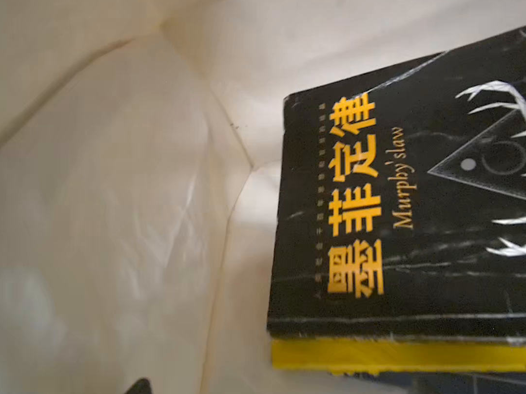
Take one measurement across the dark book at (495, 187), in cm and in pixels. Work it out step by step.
Real size ≈ 13.6 cm
Edge pixels: (495, 36), (495, 341)
Apparent size = 341 - 36 = 305 px
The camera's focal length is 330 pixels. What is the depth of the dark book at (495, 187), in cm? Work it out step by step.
Depth = focal length × real size / apparent size = 330 × 13.6 / 305 = 14.7 cm
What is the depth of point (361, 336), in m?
0.142
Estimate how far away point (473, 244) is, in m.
0.134
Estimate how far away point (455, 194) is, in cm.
14.5
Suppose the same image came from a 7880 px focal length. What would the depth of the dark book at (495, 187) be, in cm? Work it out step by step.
Depth = focal length × real size / apparent size = 7880 × 13.6 / 305 = 351.4 cm
